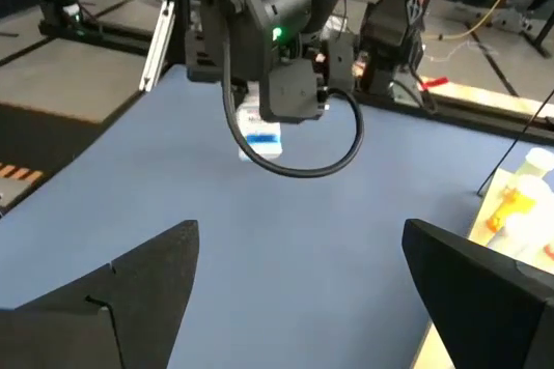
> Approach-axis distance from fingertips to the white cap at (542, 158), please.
About 0.236m.
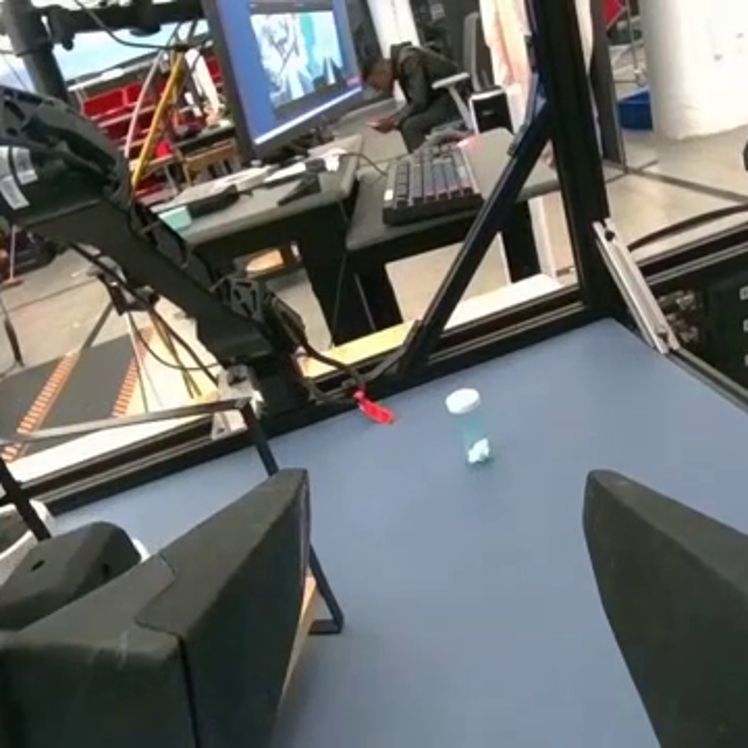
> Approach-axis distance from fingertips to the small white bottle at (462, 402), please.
About 0.420m.
